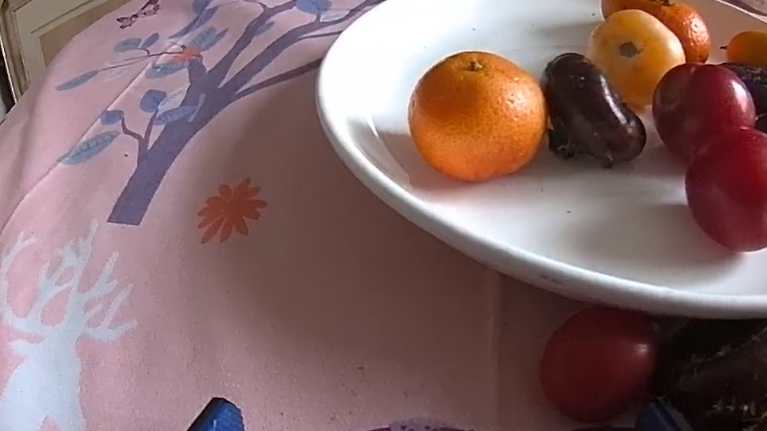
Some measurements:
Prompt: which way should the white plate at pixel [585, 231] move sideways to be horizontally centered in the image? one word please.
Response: left

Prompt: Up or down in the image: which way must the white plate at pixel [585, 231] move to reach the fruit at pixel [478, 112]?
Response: up

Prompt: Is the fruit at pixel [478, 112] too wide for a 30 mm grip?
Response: yes

